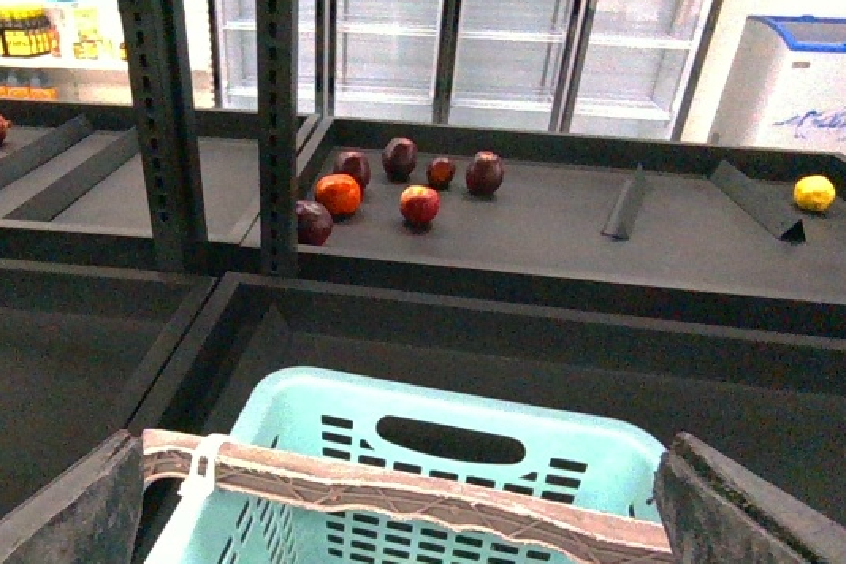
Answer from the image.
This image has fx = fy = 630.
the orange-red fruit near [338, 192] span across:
0.1 meters.
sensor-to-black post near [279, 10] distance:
0.7 meters.
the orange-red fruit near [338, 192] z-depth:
1.3 meters.
